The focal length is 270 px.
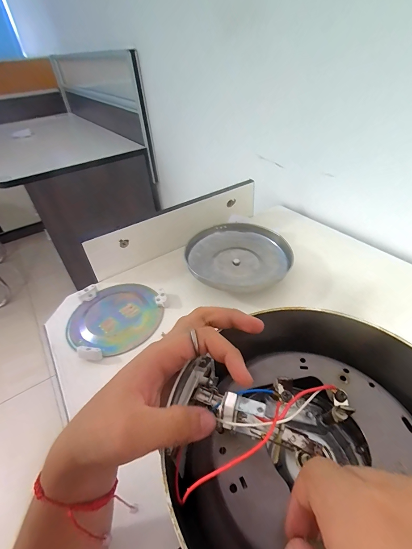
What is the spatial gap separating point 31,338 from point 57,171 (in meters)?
1.055

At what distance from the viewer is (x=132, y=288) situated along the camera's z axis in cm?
50.0

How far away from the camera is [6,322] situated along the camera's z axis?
1544 mm

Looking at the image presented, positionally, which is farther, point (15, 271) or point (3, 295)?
point (15, 271)

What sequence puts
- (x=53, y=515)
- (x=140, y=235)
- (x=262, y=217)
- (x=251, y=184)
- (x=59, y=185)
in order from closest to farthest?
(x=53, y=515) < (x=140, y=235) < (x=251, y=184) < (x=262, y=217) < (x=59, y=185)

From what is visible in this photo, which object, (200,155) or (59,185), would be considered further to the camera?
(200,155)

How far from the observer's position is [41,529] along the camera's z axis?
196 mm

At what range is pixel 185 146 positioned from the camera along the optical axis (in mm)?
1189

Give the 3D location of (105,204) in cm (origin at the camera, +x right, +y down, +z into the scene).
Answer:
(-48.1, -33.6, 130.8)

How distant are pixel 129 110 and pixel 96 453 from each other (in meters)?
1.606

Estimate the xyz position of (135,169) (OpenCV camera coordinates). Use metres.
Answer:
(-0.312, -0.463, 1.205)

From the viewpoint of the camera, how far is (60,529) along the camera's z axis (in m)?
0.195

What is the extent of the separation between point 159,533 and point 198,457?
0.111 m

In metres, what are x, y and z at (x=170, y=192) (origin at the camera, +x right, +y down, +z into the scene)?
(-0.178, -0.406, 1.357)

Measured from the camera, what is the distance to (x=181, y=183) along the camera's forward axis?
1.333m

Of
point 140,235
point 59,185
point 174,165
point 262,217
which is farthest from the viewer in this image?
point 174,165

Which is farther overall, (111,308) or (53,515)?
(111,308)

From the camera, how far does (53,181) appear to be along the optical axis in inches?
41.82

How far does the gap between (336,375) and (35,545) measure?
0.262 m

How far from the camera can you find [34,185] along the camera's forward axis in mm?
1020

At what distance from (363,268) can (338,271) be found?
4.9cm

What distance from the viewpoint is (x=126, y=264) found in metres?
0.543

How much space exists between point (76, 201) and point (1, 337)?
36.90 inches
